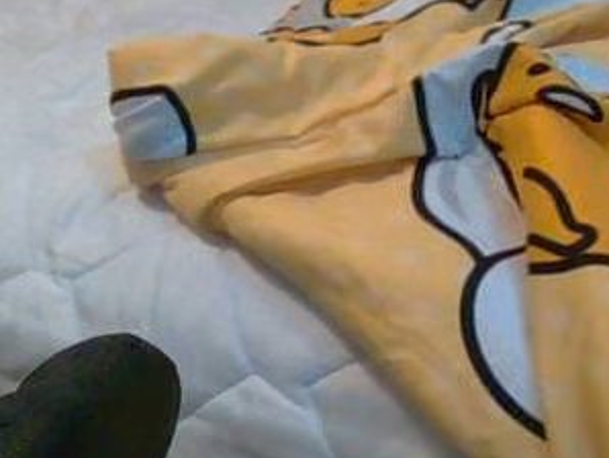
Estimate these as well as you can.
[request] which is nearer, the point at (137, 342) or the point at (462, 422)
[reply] point at (137, 342)
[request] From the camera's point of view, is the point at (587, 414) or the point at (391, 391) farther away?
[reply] point at (391, 391)
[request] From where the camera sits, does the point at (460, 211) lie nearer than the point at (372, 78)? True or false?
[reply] true
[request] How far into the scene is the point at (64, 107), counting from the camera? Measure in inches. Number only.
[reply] 25.7
